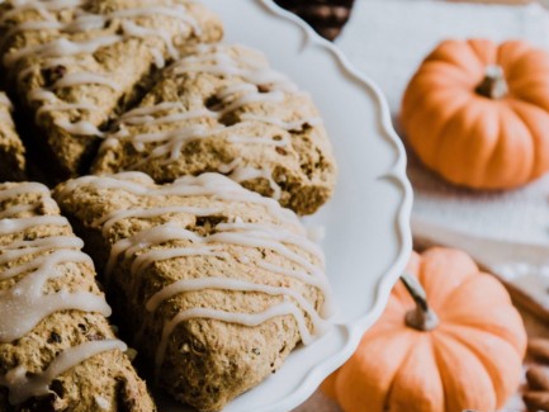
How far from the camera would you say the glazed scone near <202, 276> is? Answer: about 51.0 cm
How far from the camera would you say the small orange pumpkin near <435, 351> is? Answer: about 63.9 cm
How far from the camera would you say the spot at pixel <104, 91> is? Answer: about 57.1 cm
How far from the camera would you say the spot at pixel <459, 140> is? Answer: about 72.4 cm
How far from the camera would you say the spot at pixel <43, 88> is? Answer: about 56.9 cm
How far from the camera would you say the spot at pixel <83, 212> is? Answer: about 53.0 cm
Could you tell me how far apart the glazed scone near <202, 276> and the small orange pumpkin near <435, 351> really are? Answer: about 15.9 cm
